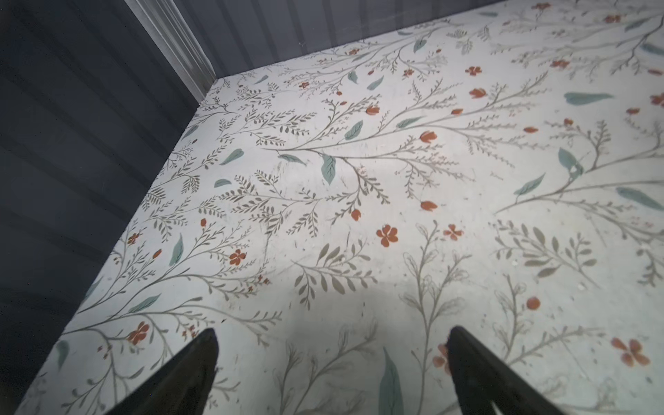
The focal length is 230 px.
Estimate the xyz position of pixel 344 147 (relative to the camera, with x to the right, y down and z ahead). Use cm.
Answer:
(1.2, -5.9, 24.2)

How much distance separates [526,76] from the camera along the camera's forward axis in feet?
0.76

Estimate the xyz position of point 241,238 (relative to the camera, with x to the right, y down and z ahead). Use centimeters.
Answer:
(-8.2, 2.6, 21.0)

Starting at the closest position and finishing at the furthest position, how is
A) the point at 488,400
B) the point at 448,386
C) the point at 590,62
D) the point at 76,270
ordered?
the point at 488,400 < the point at 448,386 < the point at 590,62 < the point at 76,270

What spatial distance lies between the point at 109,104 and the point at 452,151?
1.402 feet

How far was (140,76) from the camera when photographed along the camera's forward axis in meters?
0.36

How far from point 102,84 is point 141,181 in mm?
123

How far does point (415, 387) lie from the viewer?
0.12 m

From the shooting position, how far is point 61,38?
0.27 metres

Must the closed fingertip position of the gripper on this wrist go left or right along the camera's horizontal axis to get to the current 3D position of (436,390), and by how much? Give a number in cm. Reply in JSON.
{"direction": "right", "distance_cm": 5.6}

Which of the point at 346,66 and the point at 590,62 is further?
the point at 346,66

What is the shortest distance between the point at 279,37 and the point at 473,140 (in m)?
0.38

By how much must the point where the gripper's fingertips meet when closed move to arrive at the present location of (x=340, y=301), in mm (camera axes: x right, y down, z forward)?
(6, 9, 65)

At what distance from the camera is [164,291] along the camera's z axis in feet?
0.66

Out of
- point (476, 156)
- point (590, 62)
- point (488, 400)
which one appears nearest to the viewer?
point (488, 400)

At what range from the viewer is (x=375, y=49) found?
1.114 ft

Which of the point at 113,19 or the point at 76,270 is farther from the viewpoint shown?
the point at 113,19

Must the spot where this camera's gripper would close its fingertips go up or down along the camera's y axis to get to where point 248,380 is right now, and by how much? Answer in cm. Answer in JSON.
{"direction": "down", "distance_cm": 5.1}

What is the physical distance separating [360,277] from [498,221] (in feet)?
0.34

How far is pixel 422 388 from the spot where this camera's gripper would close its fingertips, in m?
0.07

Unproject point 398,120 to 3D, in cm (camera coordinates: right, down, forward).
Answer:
(6.9, -8.5, 24.3)

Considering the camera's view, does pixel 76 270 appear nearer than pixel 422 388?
No

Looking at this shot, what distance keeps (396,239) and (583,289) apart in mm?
104

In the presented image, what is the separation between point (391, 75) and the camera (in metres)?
0.29

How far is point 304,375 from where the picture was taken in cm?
14.1

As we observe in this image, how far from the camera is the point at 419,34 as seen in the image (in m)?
0.33

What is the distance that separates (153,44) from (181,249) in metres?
0.37
